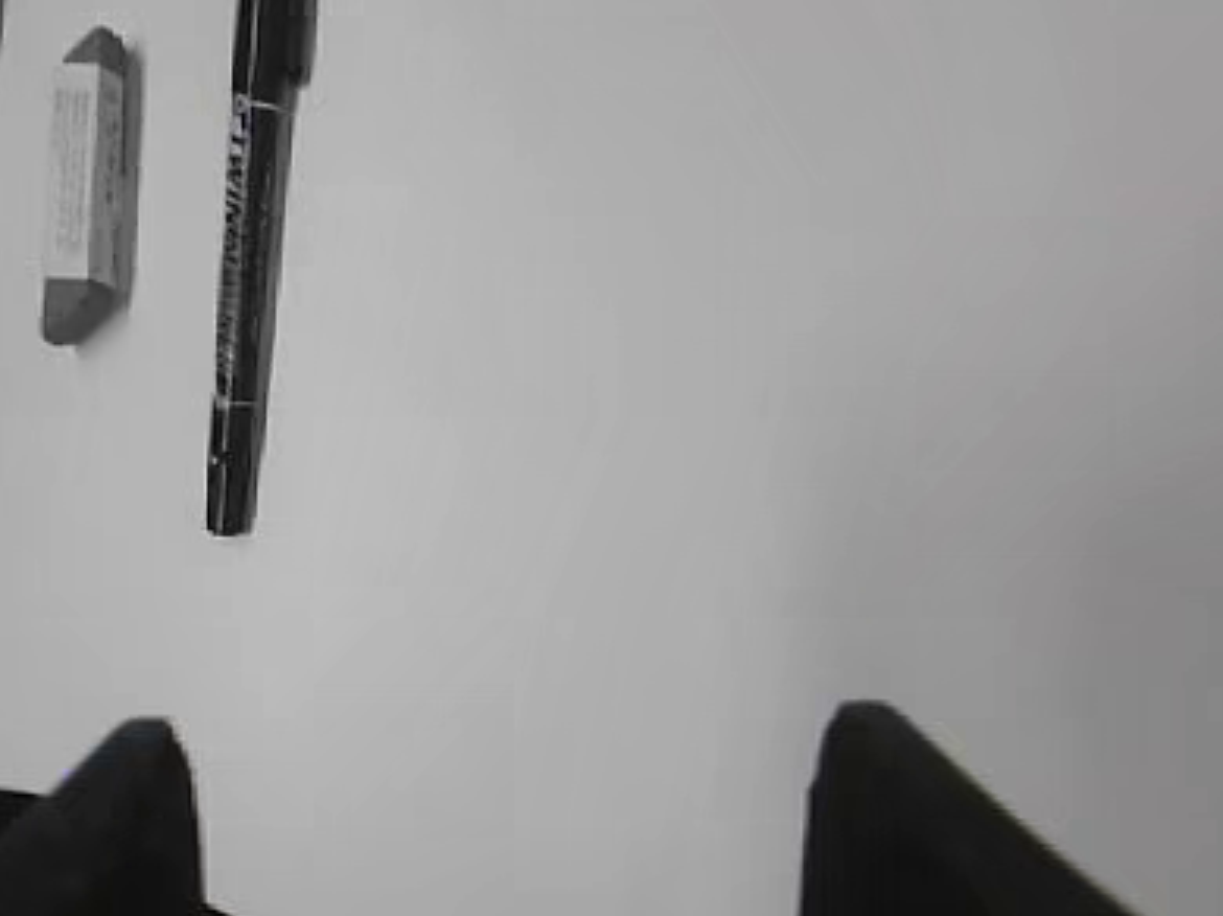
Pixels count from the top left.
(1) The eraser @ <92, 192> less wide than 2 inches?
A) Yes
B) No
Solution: A
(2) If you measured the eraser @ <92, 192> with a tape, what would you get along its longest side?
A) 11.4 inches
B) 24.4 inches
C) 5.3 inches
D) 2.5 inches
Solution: D
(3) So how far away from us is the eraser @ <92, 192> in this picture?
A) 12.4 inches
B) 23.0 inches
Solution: A
